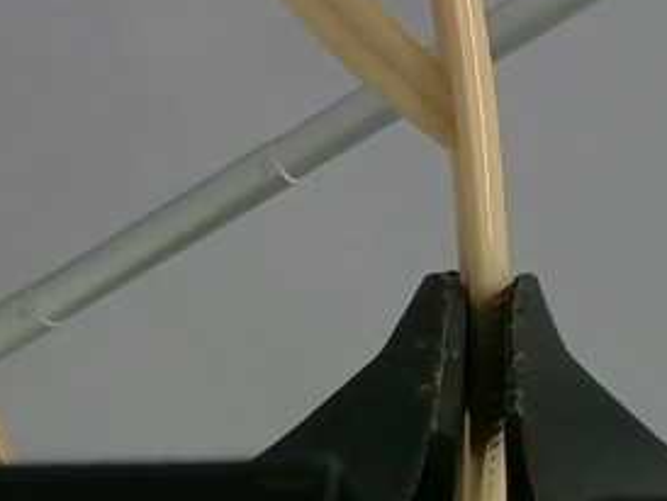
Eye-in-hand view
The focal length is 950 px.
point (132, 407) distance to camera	635 mm
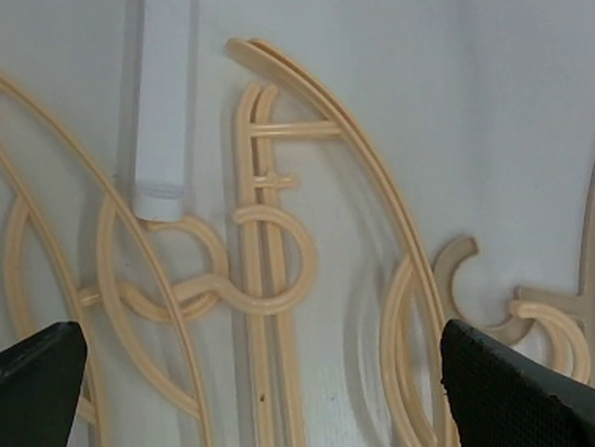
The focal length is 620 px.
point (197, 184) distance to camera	375 mm
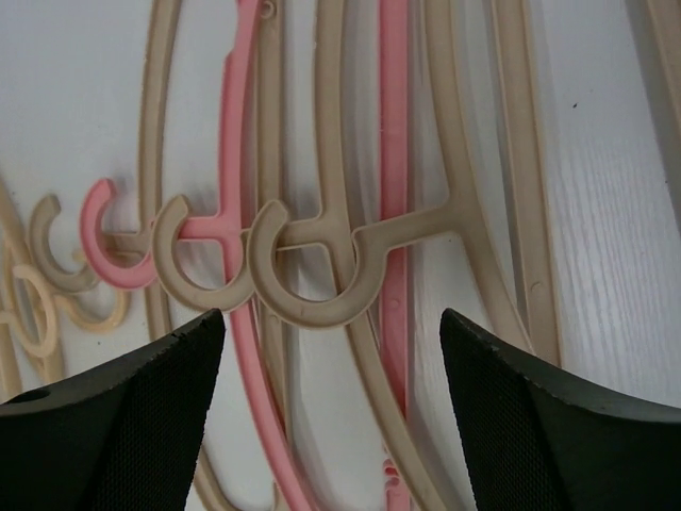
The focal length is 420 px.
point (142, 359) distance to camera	100 mm
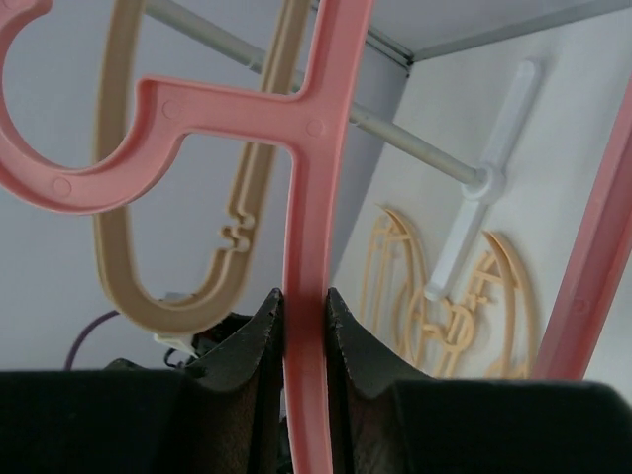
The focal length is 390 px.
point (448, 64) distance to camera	724 mm
